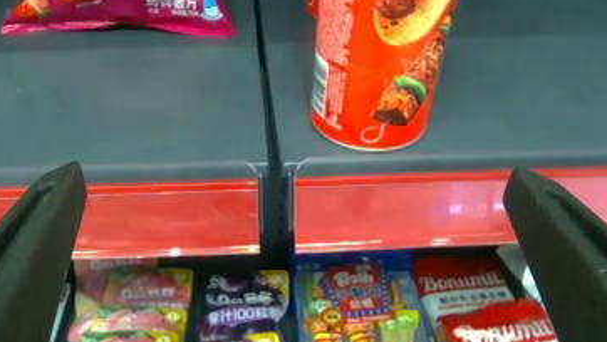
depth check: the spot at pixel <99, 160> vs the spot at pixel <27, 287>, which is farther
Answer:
The spot at pixel <99, 160>
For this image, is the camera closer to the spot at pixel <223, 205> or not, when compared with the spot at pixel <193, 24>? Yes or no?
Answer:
Yes
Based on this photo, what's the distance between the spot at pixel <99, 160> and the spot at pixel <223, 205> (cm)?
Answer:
6.9 centimeters
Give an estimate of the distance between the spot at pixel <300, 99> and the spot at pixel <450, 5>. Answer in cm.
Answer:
10.4 centimeters
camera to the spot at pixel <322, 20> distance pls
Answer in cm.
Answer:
27.3 centimeters
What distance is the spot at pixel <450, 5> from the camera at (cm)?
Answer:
26.3 centimeters
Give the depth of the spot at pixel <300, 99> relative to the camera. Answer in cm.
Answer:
33.4 centimeters
